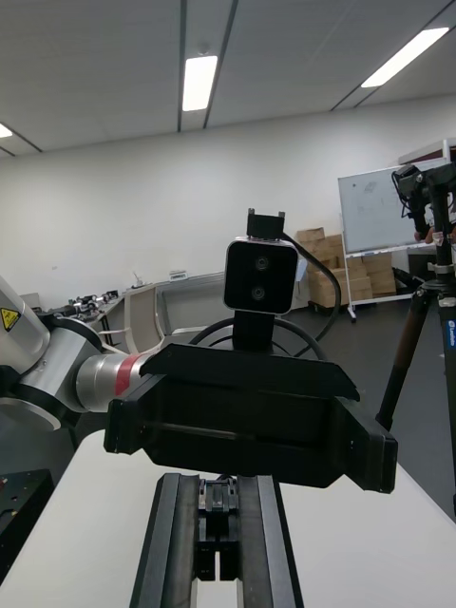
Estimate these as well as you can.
Between pixel (192, 240) and pixel (337, 3), the greater distance from the camera belongs to pixel (192, 240).
Looking through the camera, pixel (33, 71) is about 2.88 m away.
Measured point to point, pixel (178, 350) and pixel (337, 3) are 3.50 m apart.
The photo places pixel (135, 15) at a depth of 2.46 m.
Pixel (178, 350) appears at a camera distance of 0.21 m.
